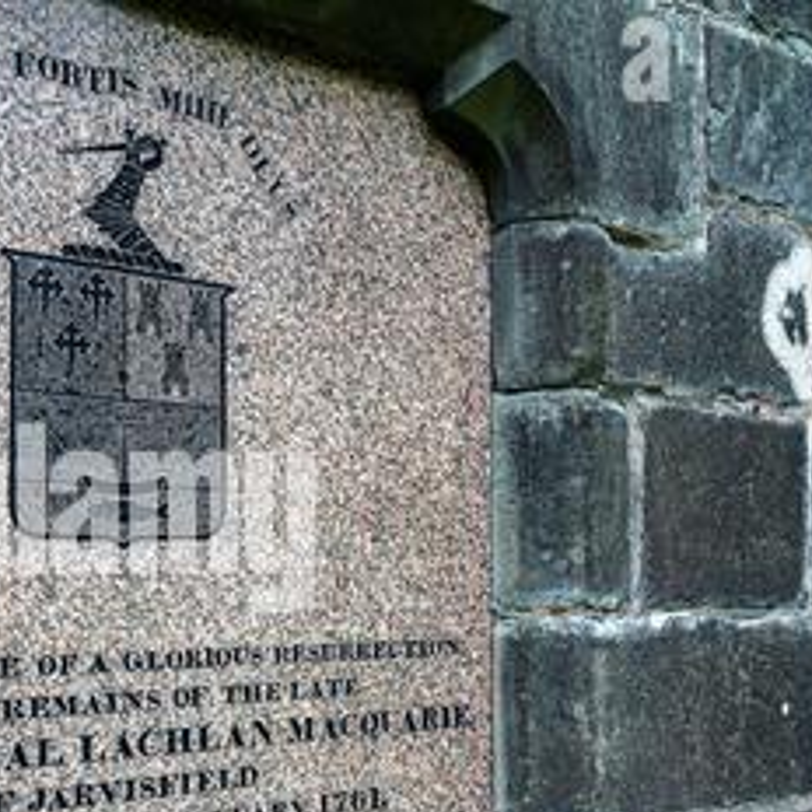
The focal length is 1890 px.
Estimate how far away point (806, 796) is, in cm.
220.1
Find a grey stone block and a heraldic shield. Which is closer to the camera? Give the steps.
Grey stone block: pixel (680, 715), depth: about 206.3 cm
Heraldic shield: pixel (117, 400), depth: about 181.8 cm
Compare the depths: 181.8 < 206.3
Closer to the camera: heraldic shield
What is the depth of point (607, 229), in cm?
202.8
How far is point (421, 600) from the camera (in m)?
2.012
